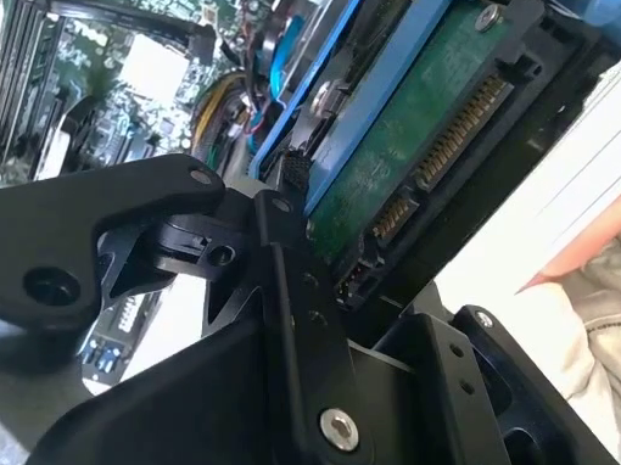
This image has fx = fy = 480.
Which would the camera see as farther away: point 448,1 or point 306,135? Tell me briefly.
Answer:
I'd go with point 306,135.
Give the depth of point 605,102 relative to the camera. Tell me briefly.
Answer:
Looks like 42.9 cm.
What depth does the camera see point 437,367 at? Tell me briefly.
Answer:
Close to 8.9 cm.
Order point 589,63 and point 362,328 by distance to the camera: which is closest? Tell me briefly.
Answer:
Looks like point 589,63.
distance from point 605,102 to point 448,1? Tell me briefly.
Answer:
Somewhere around 40.5 cm.
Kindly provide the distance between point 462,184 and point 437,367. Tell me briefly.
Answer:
Around 3.5 cm.
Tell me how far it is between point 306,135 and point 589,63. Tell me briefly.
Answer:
It's about 9.4 cm.
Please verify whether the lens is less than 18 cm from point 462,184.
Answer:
Yes
